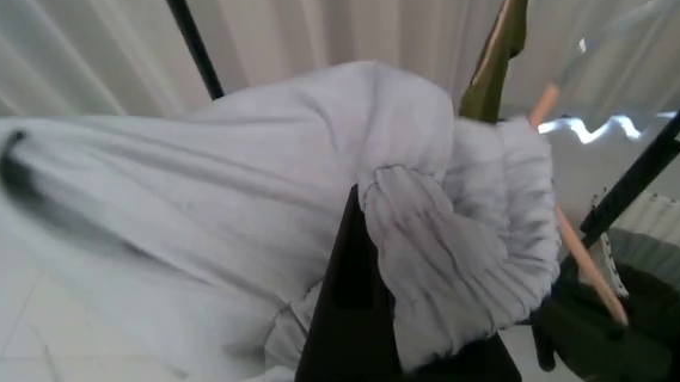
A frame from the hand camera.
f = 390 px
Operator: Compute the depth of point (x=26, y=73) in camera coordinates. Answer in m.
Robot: The camera is separated from point (x=26, y=73) by 1.29 m.
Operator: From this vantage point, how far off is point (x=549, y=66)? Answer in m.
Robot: The photo places point (x=549, y=66) at a depth of 1.32 m.
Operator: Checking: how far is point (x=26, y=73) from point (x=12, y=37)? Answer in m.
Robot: Going straight from point (x=26, y=73) to point (x=12, y=37) covers 0.14 m.
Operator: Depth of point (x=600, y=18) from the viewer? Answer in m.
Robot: The z-distance from the camera to point (x=600, y=18) is 1.17 m.
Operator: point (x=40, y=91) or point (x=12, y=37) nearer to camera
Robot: Of point (x=40, y=91) and point (x=12, y=37), the lower depth value goes to point (x=12, y=37).
